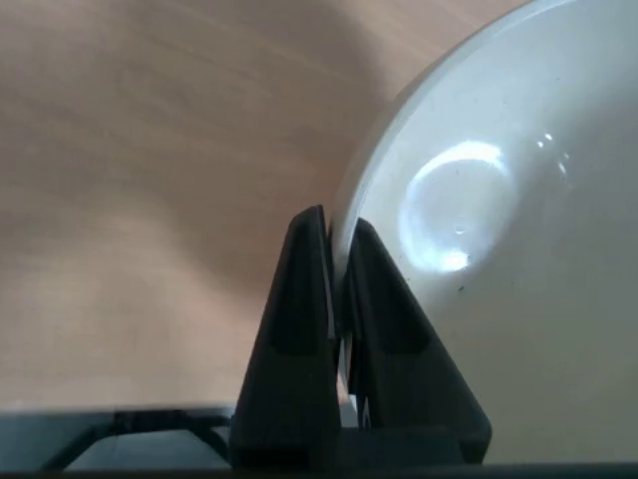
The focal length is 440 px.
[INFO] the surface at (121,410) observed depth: 13.2 centimetres
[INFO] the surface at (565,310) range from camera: 16.2 centimetres
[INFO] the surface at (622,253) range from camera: 15.7 centimetres
